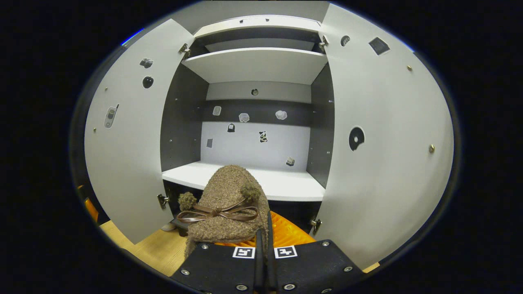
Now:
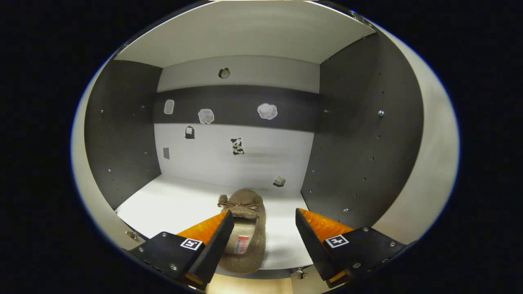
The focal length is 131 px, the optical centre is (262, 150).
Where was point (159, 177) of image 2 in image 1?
[199, 161]
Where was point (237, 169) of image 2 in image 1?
[262, 152]
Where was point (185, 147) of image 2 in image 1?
[226, 138]
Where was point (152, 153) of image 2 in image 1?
[198, 142]
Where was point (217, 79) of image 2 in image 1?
[251, 95]
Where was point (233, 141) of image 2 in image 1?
[260, 133]
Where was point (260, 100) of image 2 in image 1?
[277, 108]
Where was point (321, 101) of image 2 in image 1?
[312, 107]
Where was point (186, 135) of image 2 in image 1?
[228, 130]
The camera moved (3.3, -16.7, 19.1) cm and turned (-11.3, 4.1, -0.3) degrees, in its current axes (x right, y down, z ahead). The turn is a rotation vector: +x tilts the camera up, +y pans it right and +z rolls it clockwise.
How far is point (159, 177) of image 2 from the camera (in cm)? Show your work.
Match in image 1: (199, 161)
Lens distortion: too large to triangulate
Depth by eye ≈ 36.8 cm
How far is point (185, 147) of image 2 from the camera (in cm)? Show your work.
Match in image 1: (226, 138)
Lens distortion: too large to triangulate
Depth by eye ≈ 35.4 cm
